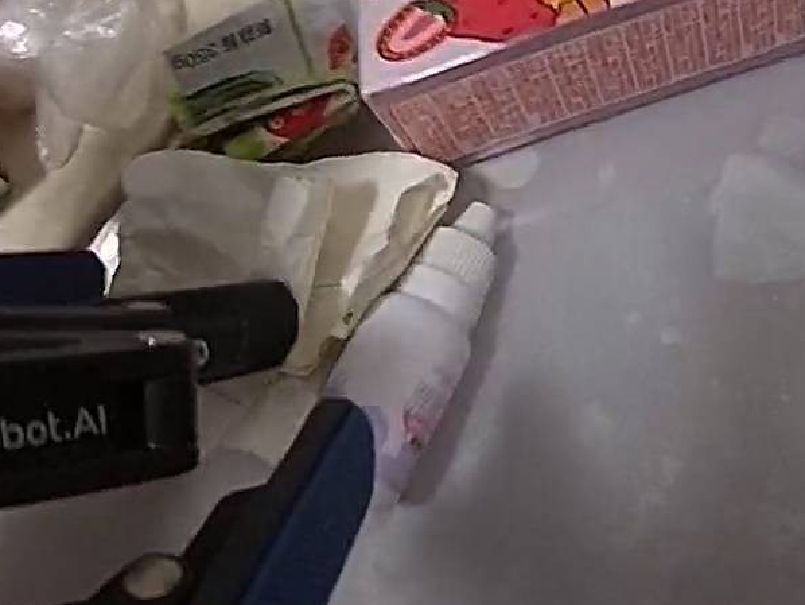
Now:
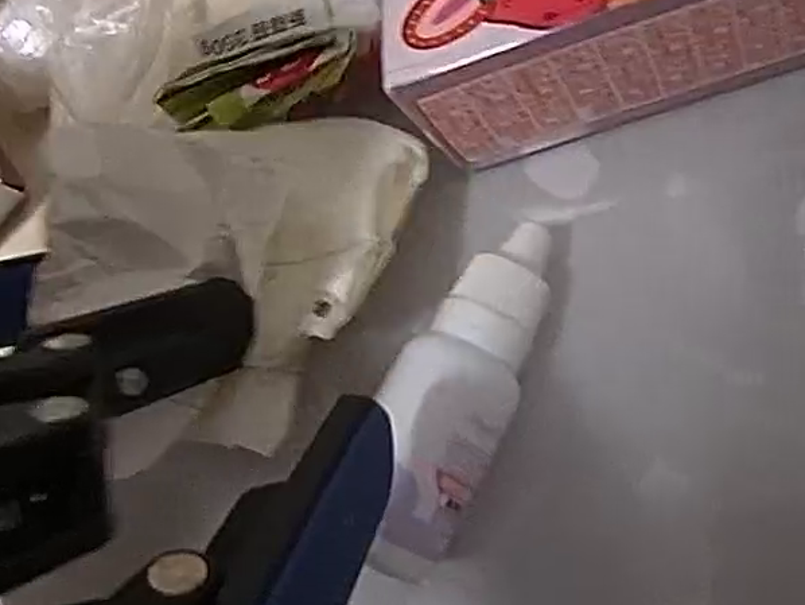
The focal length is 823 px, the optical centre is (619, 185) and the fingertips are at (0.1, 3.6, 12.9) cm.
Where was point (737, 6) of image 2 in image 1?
[665, 22]
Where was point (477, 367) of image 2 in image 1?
[434, 323]
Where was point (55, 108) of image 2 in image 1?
[44, 105]
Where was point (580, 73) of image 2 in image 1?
[531, 82]
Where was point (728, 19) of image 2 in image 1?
[658, 34]
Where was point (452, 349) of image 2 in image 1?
[413, 306]
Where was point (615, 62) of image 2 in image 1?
[561, 72]
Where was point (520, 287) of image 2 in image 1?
[472, 256]
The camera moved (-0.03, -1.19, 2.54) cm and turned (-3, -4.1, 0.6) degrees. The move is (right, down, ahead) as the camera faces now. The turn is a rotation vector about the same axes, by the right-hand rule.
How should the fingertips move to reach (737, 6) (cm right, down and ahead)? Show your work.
Match in image 1: (665, 22)
Lens distortion: small
With the camera's turn undone = (665, 22) rotated by (3, 4.1, -0.6) degrees = (723, -25)
Disparity in y = -25 − 6 = -31 px
Pixels from centre = -25 − 185 = -210 px
Depth = (focal length × move down − pixels from centre × move ahead) / disparity = (823 × (-1.19) − (-210) × 2.54) / (-31) = (-979.37 − (-533.4)) / (-31) = -445.97 / (-31) = 14.4 cm
Right of the camera = (x − centre x) × depth / focal length = (737 − 619) × 14.4 / 823 = 2.1 cm
Down from the camera = (y − centre y) × depth / focal length = (6 − 185) × 14.4 / 823 = -3.1 cm
From the fingertips = (right, down, depth) − fingertips = (2.1, -3.1, 14.4) − (0.1, 3.6, 12.9) = (2.0, -6.7, 1.5) cm
Between the fingers? no
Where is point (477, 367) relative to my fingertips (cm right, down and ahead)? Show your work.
Match in image 1: (434, 323)
Lens distortion: small
With the camera's turn undone = (434, 323) rotated by (3, 4.1, -0.6) degrees = (497, 279)
Disparity in y = 279 − 367 = -88 px
Pixels from centre = 279 − 185 = 94 px
Depth = (focal length × move down − pixels from centre × move ahead) / disparity = (823 × (-1.19) − 94 × 2.54) / (-88) = (-979.37 − 238.76) / (-88) = -1218.13 / (-88) = 13.8 cm
Right of the camera = (x − centre x) × depth / focal length = (477 − 619) × 13.8 / 823 = -2.4 cm
Down from the camera = (y − centre y) × depth / focal length = (367 − 185) × 13.8 / 823 = 3.1 cm
From the fingertips = (right, down, depth) − fingertips = (-2.4, 3.1, 13.8) − (0.1, 3.6, 12.9) = (-2.5, -0.5, 0.9) cm
Between the fingers? maybe
